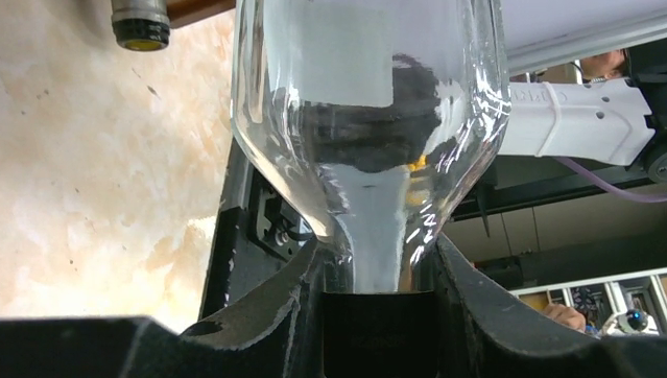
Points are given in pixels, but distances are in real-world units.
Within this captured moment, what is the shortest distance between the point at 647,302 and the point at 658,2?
356.4cm

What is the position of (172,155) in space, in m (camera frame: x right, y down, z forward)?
(-0.106, -0.023, 0.312)

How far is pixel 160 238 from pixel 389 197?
0.222 meters

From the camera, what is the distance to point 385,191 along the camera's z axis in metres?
0.099

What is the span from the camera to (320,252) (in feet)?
0.393

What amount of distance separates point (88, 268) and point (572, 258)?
470.3 cm

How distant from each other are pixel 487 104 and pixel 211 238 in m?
0.267

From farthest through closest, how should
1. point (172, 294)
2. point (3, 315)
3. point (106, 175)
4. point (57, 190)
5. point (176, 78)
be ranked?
1. point (176, 78)
2. point (172, 294)
3. point (106, 175)
4. point (57, 190)
5. point (3, 315)

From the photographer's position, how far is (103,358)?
0.034 m

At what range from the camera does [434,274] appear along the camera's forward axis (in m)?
0.114

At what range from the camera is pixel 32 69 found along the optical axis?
23.2 centimetres

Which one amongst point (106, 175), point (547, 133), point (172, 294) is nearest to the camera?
point (106, 175)

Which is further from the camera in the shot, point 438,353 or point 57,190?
point 57,190

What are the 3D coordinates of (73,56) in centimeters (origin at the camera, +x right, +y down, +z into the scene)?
(-13.9, -7.1, 25.5)

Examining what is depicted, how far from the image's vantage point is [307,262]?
113 mm

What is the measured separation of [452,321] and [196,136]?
283mm

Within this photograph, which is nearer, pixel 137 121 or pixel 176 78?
pixel 137 121

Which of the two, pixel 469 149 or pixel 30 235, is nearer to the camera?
pixel 469 149

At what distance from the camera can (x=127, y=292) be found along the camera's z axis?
25.7 centimetres

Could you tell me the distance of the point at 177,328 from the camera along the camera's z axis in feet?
0.936

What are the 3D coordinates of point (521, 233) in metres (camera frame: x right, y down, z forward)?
(1.917, 0.452, 4.425)

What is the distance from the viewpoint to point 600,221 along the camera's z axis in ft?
13.390

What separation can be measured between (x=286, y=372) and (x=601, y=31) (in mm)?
787
